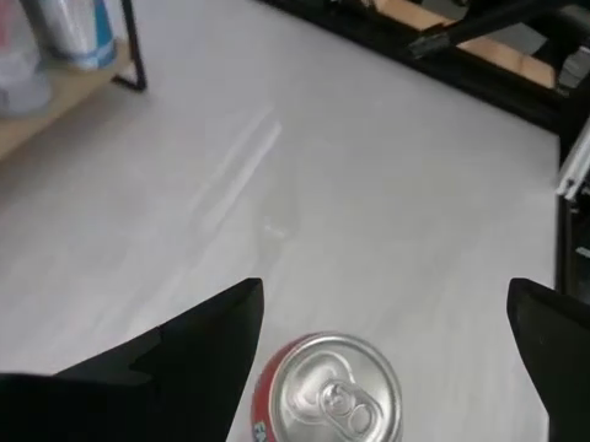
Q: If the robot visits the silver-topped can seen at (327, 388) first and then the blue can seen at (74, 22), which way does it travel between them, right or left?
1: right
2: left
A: 2: left
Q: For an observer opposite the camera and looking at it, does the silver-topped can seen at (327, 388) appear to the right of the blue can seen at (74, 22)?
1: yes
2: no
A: 2: no
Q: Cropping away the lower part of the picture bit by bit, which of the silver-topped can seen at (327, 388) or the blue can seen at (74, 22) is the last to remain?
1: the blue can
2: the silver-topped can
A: 1: the blue can
